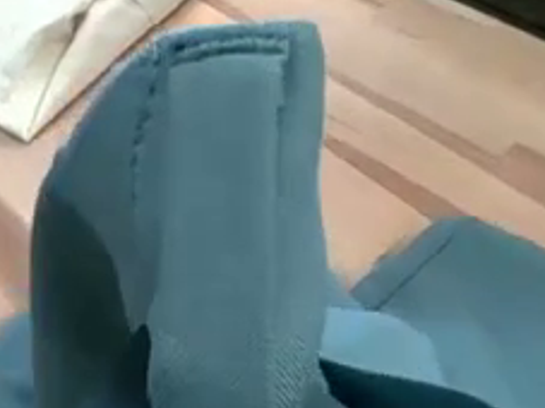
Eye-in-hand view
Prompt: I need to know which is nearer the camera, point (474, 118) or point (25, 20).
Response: point (474, 118)

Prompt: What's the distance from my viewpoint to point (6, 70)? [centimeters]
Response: 58.8 cm

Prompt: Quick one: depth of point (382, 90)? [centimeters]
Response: 53.5 cm

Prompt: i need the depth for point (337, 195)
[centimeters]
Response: 49.7 cm

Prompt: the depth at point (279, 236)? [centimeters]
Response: 7.7 cm

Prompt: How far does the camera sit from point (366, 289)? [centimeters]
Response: 44.6 cm

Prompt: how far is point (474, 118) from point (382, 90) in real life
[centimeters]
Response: 6.3 cm

